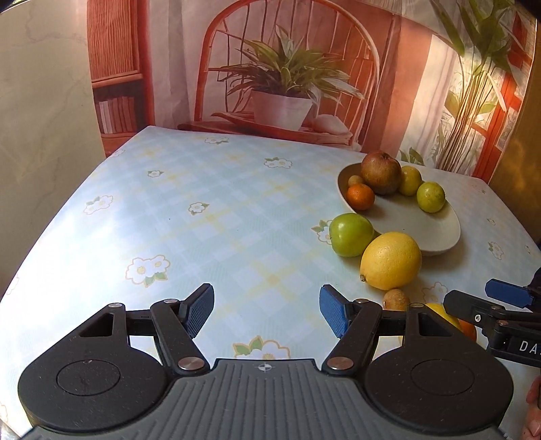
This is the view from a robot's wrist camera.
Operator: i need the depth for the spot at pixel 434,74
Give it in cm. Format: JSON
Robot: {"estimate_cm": 42.1}
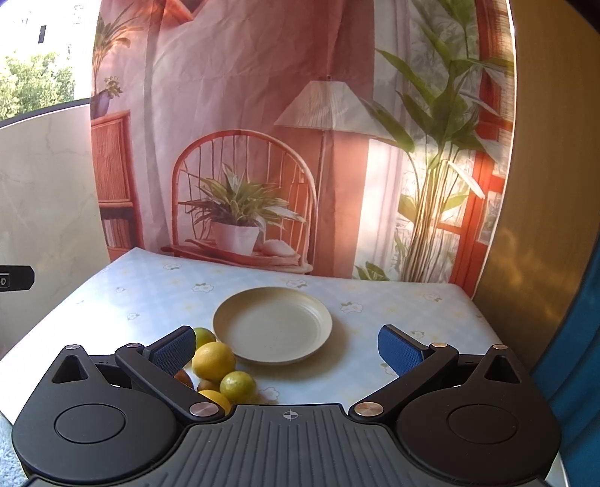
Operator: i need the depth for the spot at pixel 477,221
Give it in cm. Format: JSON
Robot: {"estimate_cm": 61.3}
